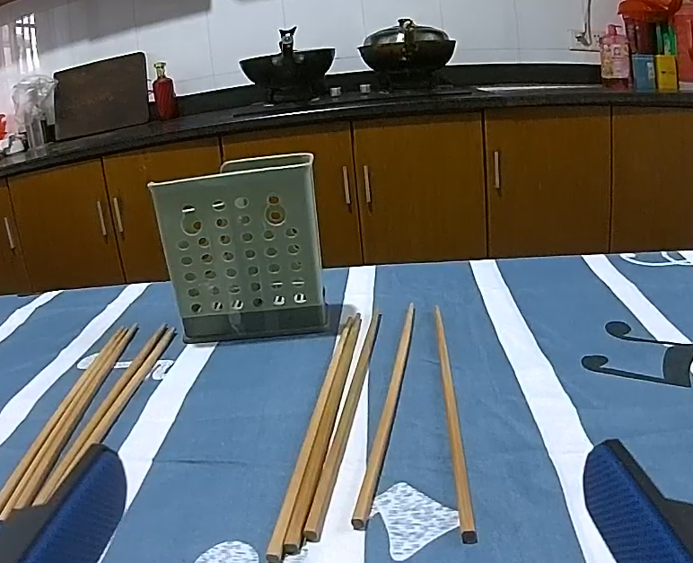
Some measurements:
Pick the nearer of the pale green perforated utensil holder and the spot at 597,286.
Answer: pale green perforated utensil holder
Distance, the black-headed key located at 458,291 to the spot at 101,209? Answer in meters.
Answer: Black-headed key not visible
